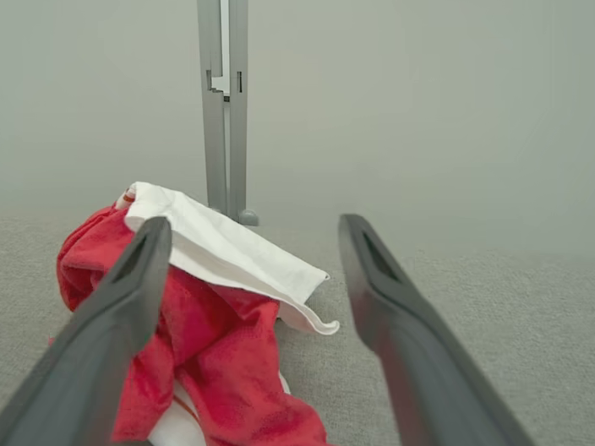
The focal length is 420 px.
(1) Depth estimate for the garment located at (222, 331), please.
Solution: approx. 9in
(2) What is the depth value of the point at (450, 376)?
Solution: approx. 3in
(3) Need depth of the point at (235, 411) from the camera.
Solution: approx. 8in
